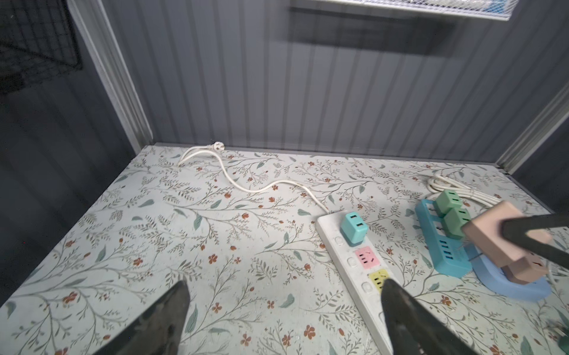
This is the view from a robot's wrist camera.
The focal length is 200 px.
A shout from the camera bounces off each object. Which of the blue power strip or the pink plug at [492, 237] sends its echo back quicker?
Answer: The pink plug
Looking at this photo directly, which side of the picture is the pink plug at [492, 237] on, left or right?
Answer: Right
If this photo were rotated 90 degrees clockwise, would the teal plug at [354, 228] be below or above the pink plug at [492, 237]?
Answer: Above
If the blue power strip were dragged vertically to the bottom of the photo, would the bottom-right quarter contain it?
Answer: Yes
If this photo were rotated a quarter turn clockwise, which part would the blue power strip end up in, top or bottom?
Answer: Bottom
